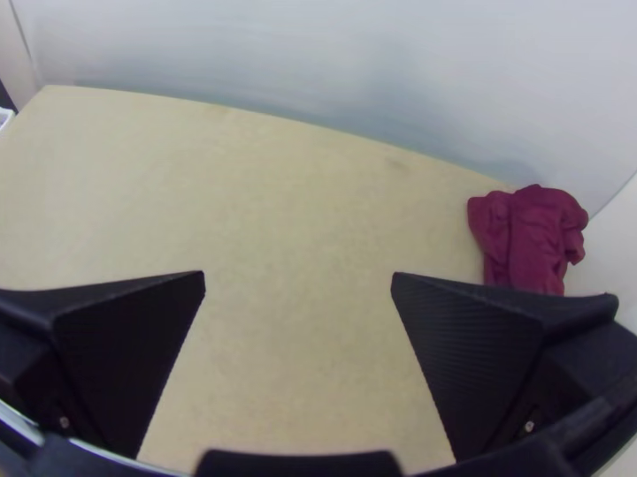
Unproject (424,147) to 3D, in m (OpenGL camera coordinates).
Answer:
(0.220, 0.181, -0.579)

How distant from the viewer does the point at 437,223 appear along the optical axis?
389 mm

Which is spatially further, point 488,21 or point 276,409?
point 488,21

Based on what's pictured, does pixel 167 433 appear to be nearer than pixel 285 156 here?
Yes

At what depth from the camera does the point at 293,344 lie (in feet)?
0.993

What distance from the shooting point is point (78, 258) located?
1.014 ft

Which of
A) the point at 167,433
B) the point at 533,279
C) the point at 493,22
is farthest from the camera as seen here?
the point at 493,22

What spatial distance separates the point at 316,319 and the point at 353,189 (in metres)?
0.181

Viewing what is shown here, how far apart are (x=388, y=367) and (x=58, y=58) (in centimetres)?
113.1

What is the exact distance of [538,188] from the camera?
1.201ft

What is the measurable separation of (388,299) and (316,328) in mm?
88

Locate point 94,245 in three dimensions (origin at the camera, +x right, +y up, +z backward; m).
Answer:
(-0.293, -0.018, -0.321)

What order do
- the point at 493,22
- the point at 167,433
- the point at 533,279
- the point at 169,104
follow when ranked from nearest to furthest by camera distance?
the point at 167,433 → the point at 533,279 → the point at 493,22 → the point at 169,104

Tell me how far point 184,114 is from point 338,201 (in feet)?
0.994

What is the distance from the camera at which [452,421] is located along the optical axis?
0.227ft

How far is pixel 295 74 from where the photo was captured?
20.05 inches

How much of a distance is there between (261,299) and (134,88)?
684 millimetres

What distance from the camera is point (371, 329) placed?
1.041 ft

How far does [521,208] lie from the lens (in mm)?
351

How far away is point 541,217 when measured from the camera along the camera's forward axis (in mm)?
328

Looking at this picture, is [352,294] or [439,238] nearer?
[352,294]

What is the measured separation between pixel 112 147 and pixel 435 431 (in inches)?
23.75

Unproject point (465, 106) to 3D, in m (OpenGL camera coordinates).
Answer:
(0.274, 0.232, -0.469)
